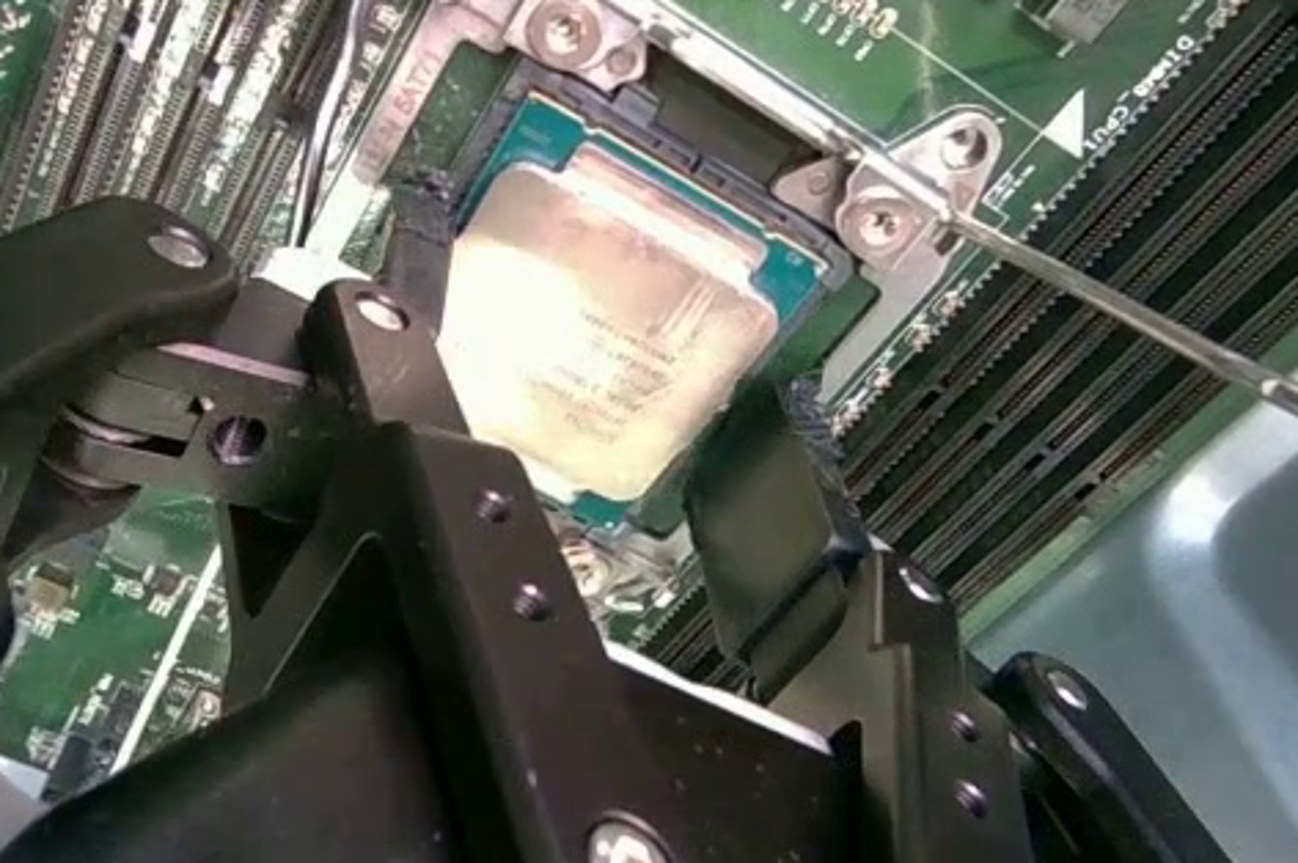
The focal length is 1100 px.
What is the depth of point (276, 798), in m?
0.062
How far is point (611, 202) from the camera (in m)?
0.136
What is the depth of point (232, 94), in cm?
13.5
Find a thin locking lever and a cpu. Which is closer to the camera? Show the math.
Thin locking lever: pixel (1172, 331), depth ≈ 10.1 cm
Cpu: pixel (625, 314), depth ≈ 14.3 cm
Depths: 10.1 < 14.3
Closer to the camera: thin locking lever
